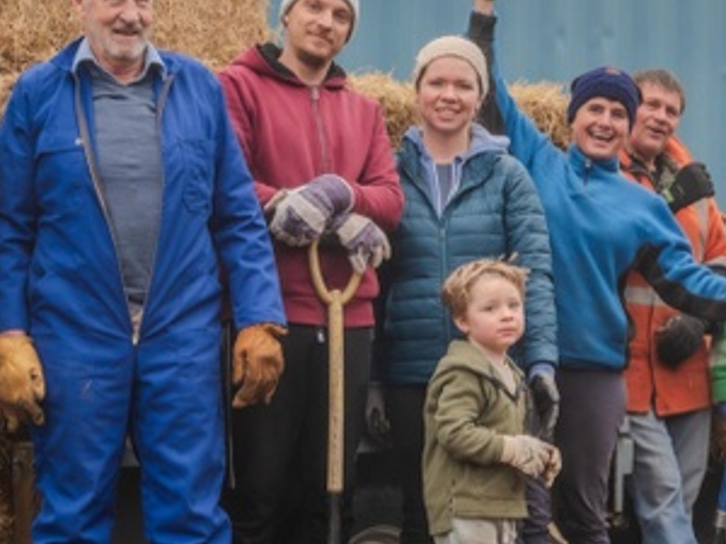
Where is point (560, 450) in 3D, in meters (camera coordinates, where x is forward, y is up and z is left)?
(5.62, -0.50, -0.55)

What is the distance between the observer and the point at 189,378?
4.96 metres

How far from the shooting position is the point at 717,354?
19.9 feet

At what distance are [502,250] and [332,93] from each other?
2.02 ft

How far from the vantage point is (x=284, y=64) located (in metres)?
5.37

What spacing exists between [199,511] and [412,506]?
2.21ft

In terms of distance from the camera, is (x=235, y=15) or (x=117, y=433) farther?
(x=235, y=15)

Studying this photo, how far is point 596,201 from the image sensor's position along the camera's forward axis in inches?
226

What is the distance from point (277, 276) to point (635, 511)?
1.54m

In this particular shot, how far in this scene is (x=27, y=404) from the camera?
15.9ft

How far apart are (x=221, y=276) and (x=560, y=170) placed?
46.0 inches

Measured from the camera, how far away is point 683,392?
5.98 meters

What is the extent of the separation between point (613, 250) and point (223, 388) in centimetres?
127

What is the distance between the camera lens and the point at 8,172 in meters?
4.99

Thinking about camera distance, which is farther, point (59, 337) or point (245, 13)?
point (245, 13)

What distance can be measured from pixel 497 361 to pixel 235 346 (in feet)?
2.21

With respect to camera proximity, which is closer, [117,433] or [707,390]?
[117,433]

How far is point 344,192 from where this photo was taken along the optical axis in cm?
515

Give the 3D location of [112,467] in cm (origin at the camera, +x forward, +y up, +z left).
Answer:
(495, -48, 61)

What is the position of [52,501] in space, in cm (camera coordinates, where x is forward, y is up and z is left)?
(495, -56, 75)

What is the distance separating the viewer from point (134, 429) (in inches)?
198
